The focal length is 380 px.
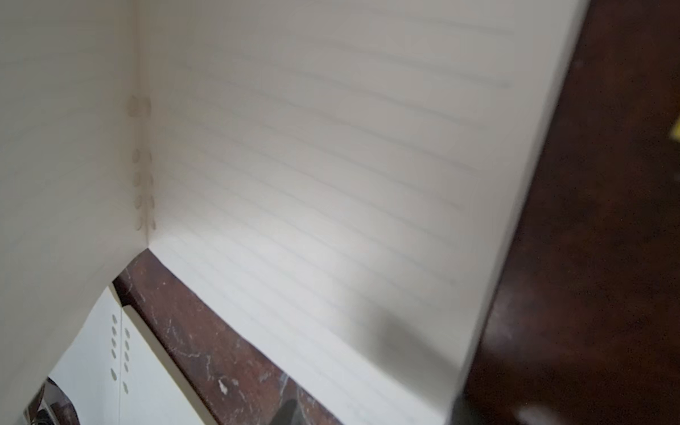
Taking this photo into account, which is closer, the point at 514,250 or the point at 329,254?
the point at 514,250

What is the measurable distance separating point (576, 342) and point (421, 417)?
0.047 meters

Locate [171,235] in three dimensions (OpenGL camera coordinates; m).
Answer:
(-0.070, -0.009, -0.171)

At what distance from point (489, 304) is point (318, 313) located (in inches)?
2.16

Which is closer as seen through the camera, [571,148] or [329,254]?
[571,148]

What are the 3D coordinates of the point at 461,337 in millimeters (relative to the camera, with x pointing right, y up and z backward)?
(28, -27, -87)

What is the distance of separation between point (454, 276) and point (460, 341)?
1.5 centimetres

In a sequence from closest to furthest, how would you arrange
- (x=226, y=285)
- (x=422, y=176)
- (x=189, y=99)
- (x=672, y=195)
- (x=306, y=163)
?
(x=672, y=195) → (x=422, y=176) → (x=306, y=163) → (x=189, y=99) → (x=226, y=285)

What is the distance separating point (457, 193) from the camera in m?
0.078

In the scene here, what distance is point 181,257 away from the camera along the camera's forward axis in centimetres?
17.0

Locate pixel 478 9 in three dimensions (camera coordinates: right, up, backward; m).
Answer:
(0.025, 0.034, -0.065)

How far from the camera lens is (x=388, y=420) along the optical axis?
0.111 m

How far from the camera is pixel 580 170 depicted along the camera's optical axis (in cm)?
6.4

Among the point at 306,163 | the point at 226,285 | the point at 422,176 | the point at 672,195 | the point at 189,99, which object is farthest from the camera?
the point at 226,285

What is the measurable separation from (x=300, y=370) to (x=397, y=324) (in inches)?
1.95

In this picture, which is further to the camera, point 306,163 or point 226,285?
point 226,285

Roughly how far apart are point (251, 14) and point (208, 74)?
2.6 centimetres

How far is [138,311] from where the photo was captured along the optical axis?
0.735ft

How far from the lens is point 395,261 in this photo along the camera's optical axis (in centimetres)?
9.4

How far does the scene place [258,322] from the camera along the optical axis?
143 mm

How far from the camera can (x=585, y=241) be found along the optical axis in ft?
0.217

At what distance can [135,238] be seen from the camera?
18.4 cm

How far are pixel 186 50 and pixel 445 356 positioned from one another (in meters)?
0.110
